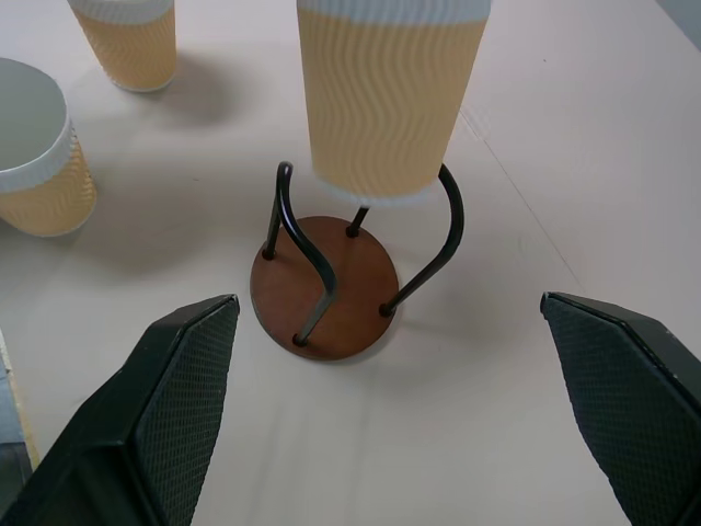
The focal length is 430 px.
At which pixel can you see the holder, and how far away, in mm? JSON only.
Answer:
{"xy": [328, 286], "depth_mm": 185}

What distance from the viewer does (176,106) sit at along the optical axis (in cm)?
33.0

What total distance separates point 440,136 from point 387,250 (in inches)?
5.76

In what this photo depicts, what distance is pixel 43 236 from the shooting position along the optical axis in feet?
0.85

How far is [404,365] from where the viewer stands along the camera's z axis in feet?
0.93

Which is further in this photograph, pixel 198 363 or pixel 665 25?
pixel 665 25

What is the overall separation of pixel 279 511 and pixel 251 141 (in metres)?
0.25

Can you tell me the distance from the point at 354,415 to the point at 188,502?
0.20m

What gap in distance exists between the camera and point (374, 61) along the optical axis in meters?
0.14

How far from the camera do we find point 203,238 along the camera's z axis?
0.29 metres

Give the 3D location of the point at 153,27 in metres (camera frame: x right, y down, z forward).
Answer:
(-0.123, -0.152, 0.277)

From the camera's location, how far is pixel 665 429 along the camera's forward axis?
64 mm

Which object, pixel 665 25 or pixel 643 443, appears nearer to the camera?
pixel 643 443

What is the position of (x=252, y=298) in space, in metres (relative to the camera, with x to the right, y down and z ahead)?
(-0.059, 0.023, 0.278)

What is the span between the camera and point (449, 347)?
0.29 m

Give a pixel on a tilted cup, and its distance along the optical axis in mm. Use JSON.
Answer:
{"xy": [388, 100], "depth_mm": 154}

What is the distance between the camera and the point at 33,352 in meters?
0.24

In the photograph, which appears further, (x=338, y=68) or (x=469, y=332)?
(x=469, y=332)

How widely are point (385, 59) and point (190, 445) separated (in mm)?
125
